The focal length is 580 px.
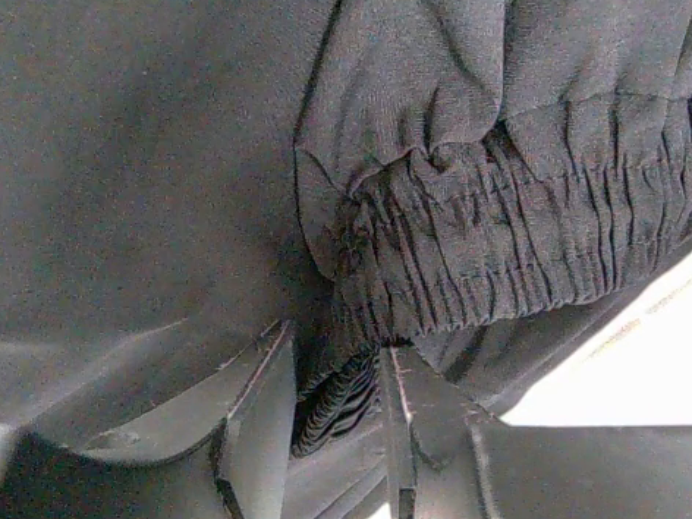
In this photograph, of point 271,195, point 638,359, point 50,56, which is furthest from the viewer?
point 638,359

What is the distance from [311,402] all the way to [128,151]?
87mm

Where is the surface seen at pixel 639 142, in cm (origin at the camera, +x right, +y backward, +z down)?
(6.9, -13.2, -2.7)

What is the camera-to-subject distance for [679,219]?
14.0cm

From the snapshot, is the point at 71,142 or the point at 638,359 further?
the point at 638,359

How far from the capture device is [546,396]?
295mm

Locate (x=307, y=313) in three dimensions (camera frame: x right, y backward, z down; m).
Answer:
(-0.012, -0.177, 0.016)

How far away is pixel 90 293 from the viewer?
142mm

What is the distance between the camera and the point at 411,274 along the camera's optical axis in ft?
0.44

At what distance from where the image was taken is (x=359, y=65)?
0.12m

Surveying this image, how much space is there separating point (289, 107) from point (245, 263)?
46 millimetres

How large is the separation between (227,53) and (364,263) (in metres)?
0.06

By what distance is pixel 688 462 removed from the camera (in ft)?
0.10

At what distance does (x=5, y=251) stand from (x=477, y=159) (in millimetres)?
107

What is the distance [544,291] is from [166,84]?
95 mm

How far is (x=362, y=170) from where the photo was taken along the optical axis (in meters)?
0.14

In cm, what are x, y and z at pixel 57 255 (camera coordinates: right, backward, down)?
(-6.5, -13.2, -0.1)

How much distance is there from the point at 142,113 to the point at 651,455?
112 millimetres

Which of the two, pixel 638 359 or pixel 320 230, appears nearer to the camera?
pixel 320 230

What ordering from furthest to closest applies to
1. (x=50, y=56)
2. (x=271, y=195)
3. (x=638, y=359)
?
(x=638, y=359), (x=271, y=195), (x=50, y=56)

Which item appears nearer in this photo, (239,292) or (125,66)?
(125,66)

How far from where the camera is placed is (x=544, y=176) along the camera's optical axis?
0.430 ft

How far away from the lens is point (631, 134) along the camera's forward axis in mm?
131
